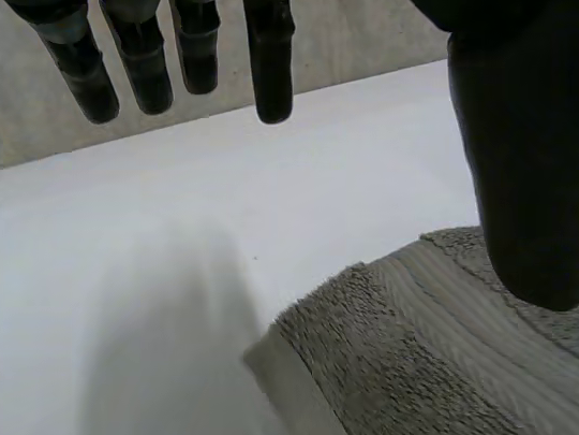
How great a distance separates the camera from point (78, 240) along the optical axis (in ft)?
1.24

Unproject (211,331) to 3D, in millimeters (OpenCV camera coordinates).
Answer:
(-50, 73, 269)

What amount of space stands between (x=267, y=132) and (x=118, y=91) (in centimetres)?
21.2

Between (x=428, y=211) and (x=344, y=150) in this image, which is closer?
(x=428, y=211)

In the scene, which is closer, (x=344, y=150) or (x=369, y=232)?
(x=369, y=232)

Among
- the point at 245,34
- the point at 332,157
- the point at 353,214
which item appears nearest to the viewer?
the point at 353,214

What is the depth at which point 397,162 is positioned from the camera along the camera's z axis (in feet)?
1.39

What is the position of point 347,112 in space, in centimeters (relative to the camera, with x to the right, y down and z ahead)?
(7.6, -13.6, 55.1)

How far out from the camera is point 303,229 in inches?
13.74

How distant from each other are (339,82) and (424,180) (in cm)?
32.2

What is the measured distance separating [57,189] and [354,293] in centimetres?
37.4

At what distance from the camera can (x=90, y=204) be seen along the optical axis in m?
0.43

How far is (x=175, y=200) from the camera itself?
16.37 inches

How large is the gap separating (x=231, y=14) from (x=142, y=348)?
0.46 m

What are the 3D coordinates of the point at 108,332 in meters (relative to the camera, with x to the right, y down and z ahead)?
(-0.121, 0.077, 0.277)

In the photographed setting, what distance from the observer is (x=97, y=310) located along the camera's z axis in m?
0.30

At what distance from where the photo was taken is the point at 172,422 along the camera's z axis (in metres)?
0.22

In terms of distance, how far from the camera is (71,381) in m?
0.25

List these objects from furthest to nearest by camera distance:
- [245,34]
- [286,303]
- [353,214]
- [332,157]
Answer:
[245,34] > [332,157] > [353,214] > [286,303]

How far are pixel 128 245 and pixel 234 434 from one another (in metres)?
0.20

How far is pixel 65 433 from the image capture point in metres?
0.22

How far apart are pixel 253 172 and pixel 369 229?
0.16 m

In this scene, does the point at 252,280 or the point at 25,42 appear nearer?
the point at 252,280
